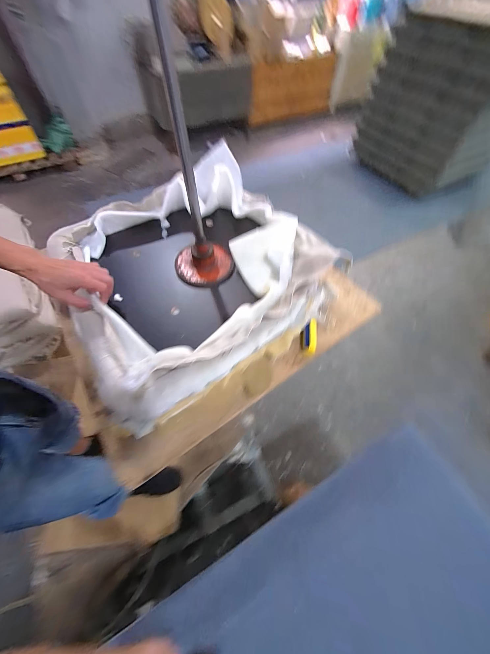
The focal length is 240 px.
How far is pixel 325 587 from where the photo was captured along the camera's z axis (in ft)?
1.837

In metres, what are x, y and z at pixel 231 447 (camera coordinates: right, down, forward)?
(-0.066, 0.592, 1.174)

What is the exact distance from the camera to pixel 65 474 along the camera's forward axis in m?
0.548

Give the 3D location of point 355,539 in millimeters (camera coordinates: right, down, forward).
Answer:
(286, 550, 616)

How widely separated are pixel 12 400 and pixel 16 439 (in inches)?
4.33

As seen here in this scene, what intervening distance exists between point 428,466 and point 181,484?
3.172 ft

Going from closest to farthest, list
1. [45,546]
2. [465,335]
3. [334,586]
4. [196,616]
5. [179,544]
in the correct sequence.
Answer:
[196,616] < [334,586] < [45,546] < [179,544] < [465,335]

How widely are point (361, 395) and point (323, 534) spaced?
1.197m

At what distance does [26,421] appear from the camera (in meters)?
0.526

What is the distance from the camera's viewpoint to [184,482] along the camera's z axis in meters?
1.089

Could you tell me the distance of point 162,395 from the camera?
0.410 m

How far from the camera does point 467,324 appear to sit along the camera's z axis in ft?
6.299

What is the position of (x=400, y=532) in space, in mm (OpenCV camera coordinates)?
(401, 531, 615)

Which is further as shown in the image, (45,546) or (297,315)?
(45,546)

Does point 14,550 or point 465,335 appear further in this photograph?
point 465,335

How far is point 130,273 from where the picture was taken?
0.628m

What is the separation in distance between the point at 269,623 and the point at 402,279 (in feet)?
7.726

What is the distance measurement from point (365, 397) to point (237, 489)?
101.3 centimetres

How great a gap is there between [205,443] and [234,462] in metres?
0.279

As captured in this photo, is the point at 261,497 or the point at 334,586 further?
the point at 261,497

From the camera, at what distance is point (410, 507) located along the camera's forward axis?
0.646 meters

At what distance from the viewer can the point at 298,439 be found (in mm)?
1580

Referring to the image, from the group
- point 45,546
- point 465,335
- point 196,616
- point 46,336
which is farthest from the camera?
point 465,335
